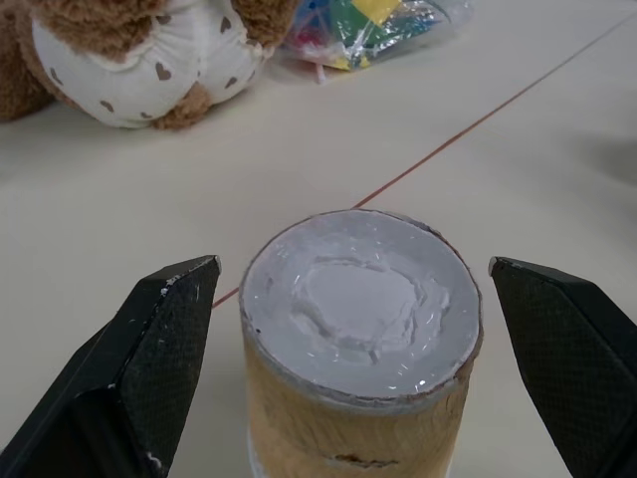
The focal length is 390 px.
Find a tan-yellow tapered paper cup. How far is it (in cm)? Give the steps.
Pixel: (359, 301)
Opposite edges: (245, 344), (480, 344)
Apparent size = 480 − 245 = 235 px
True size ≈ 4.7 cm
Distance = focal length × true size ÷ apparent size = 390 × 4.7 ÷ 235 = 7.8 cm
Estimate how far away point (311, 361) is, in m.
0.073
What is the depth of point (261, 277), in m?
0.088
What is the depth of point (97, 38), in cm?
21.3
